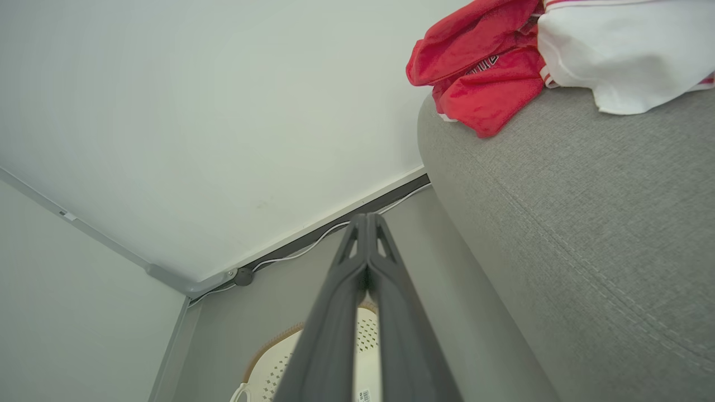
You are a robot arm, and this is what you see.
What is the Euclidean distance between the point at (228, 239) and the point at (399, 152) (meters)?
0.513
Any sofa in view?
yes
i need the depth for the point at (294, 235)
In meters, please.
0.764
